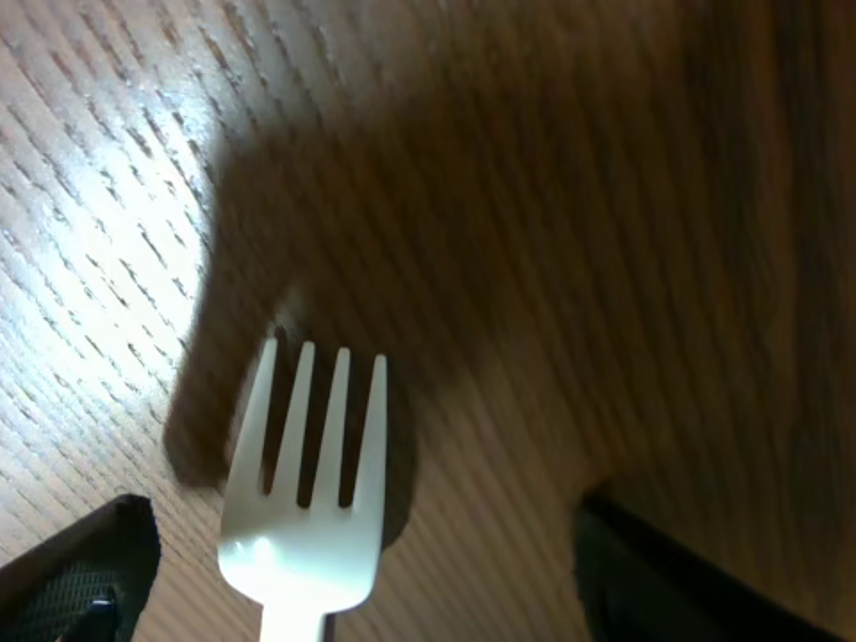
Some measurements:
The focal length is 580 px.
| the pale plastic fork sideways distance from gripper | left: 0.9 cm |
| the pale plastic fork up/down from approach axis (gripper frame) | down: 0.2 cm |
